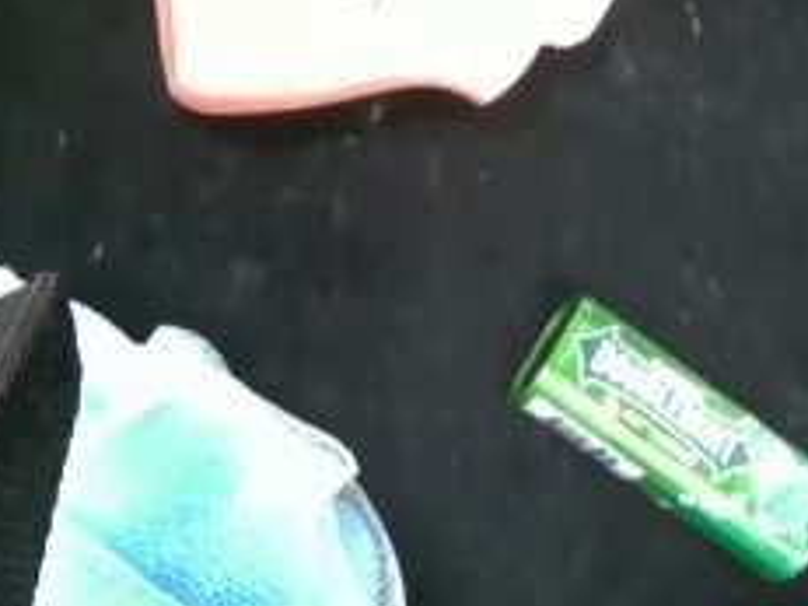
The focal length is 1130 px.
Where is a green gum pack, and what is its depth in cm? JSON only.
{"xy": [606, 387], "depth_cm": 26.4}
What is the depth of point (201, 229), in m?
0.261
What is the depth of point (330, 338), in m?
0.263
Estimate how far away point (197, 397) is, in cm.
16.1
